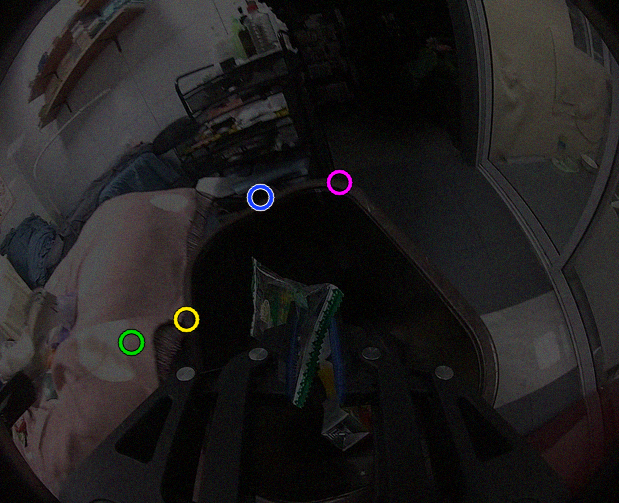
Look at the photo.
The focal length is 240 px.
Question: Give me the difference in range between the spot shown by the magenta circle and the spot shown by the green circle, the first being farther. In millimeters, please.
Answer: 140mm

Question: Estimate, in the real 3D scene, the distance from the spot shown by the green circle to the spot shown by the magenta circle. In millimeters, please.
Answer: 252mm

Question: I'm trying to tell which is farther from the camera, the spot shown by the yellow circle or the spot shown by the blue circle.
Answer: The spot shown by the blue circle

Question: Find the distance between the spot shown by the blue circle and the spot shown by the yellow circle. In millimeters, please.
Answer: 493mm

